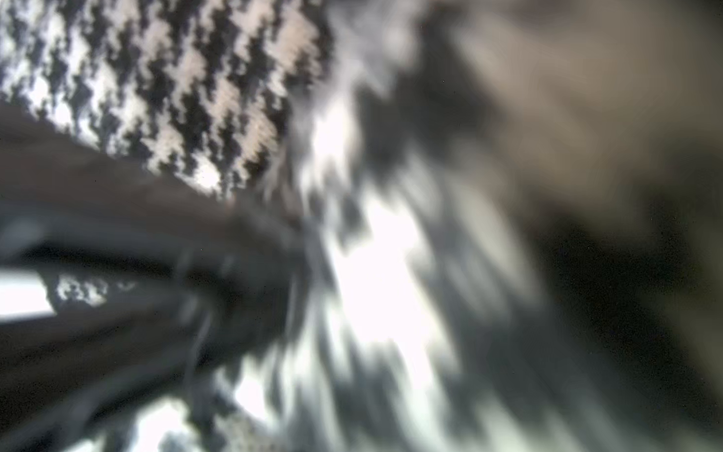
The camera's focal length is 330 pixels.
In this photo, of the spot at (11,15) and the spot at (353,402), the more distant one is the spot at (11,15).
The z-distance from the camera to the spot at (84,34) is 6 inches.
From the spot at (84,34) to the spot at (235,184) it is 4 inches.
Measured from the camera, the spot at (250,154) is 5 inches away.
